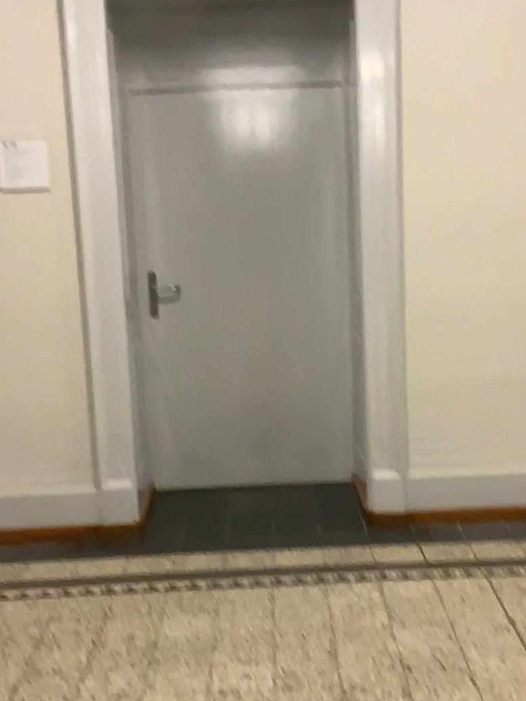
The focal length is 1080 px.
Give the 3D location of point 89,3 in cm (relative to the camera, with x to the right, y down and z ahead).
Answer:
(-71, -142, 441)

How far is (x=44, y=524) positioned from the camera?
472 cm

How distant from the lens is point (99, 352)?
4633 mm

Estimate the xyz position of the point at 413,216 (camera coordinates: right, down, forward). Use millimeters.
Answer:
(637, -572, 4558)

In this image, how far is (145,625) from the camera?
3.82 meters

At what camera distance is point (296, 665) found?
3.41 metres

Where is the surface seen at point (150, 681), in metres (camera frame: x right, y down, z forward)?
(-0.35, 1.03, 3.37)

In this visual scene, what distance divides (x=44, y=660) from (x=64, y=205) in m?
1.89

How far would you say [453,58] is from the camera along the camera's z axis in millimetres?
4459

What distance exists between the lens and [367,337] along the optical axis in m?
4.61

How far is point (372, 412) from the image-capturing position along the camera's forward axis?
4.64 m

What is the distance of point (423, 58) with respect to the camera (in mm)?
4464

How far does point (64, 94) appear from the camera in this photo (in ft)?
14.6
